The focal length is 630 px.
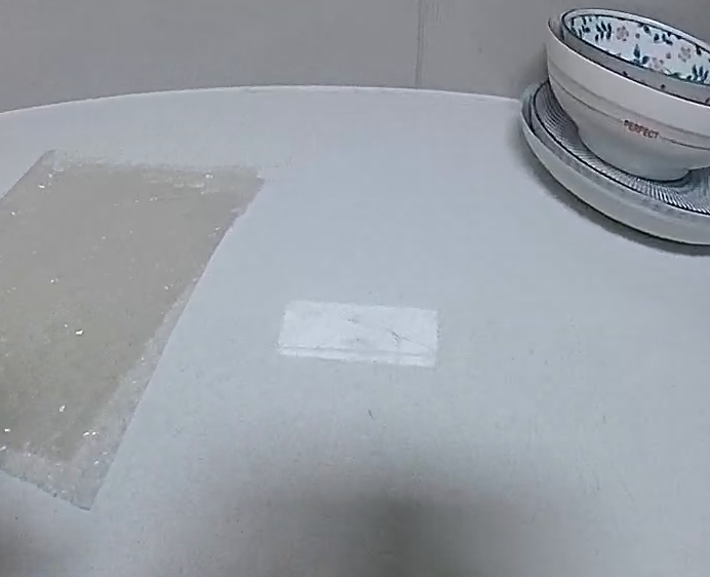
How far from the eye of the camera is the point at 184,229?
372 mm

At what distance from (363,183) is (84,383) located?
0.694ft

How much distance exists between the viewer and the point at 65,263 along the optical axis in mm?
353

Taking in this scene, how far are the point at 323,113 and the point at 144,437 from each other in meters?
0.293

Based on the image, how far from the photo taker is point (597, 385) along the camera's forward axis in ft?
0.963

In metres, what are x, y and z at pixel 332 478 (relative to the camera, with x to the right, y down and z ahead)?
(-0.009, 0.079, 0.256)

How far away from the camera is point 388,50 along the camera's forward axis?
1.555ft

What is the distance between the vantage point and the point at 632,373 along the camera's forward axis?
30.0cm

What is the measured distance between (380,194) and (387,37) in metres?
0.155

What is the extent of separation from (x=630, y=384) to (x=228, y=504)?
0.663ft

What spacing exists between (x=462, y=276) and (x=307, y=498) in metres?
0.154

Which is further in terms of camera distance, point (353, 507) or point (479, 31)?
point (479, 31)

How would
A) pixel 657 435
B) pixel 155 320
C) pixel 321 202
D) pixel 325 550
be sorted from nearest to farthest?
pixel 325 550 < pixel 657 435 < pixel 155 320 < pixel 321 202

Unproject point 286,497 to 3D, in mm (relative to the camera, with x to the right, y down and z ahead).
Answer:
(-28, 86, 250)

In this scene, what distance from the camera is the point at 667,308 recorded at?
335 millimetres

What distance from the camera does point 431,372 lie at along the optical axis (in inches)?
11.69

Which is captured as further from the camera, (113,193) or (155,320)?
(113,193)

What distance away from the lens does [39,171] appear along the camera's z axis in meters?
0.429

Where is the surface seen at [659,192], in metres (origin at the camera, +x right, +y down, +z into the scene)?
(0.197, -0.071, 0.381)

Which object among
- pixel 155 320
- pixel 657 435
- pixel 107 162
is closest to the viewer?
pixel 657 435

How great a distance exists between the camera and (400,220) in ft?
1.242

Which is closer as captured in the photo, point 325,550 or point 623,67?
point 325,550

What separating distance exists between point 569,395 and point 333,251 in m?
0.151
